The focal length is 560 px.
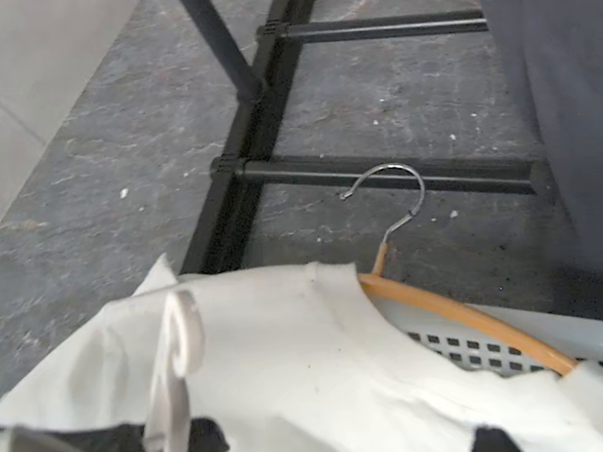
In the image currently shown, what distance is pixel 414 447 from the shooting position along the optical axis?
1.023 feet

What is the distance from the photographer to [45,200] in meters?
0.623

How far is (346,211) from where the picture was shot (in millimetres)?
482

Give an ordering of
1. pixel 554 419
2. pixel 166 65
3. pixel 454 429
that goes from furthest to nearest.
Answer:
1. pixel 166 65
2. pixel 454 429
3. pixel 554 419

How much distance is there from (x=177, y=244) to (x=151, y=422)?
1.300 feet

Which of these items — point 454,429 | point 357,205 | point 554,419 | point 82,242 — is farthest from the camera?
point 82,242

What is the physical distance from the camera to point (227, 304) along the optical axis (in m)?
0.339

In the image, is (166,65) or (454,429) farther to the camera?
(166,65)

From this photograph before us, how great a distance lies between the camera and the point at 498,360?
298 millimetres

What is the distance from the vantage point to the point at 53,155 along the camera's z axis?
0.653 metres

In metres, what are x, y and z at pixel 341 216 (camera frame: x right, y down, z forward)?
(0.034, -0.010, 0.481)

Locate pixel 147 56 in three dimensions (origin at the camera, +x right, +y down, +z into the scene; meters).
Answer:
(-0.193, -0.200, 0.679)

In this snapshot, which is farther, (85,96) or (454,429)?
(85,96)

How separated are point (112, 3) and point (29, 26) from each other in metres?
0.133

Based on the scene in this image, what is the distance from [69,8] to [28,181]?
0.227 metres

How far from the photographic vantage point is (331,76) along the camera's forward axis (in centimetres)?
55.7

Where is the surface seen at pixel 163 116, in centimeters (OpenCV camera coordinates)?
(-15.4, -11.6, 61.7)

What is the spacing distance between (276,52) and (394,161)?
0.541ft

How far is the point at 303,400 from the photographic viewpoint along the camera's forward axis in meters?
0.321

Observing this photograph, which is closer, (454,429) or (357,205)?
(454,429)

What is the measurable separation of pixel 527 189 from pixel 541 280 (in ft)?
0.208

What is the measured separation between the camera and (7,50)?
65.3 centimetres

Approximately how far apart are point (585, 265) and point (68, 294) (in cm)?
44.4
